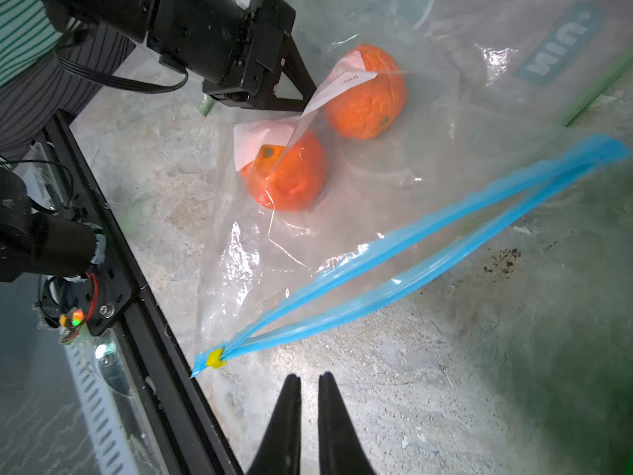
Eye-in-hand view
Checking: how far is the surface at <425, 302> from my camera right now, in centimeters? Just the number.
=> 21.5
Checking: how far is the white label at pixel <343, 78> from my camera right now, in centimeters? Just the number.
=> 20.1
Checking: how far is the surface at <215, 153> from my camera right now, in centimeters? Just the number.
=> 31.7
Checking: how far is the surface at <130, 331> from my camera right now, in centimeters? Just the number.
=> 29.2
Checking: how far is the surface at <34, 134> from my camera right now, in centimeters? Just the number.
=> 44.7
Checking: how far is the surface at <19, 213> from my camera right now, in centimeters? Just the number.
=> 23.3
How far does the camera sit from the surface at <72, 390>, in centimeters? Just the number.
=> 28.7
How far back from the lens is the surface at <247, 59>, in centimeters? Just the number.
=> 18.4
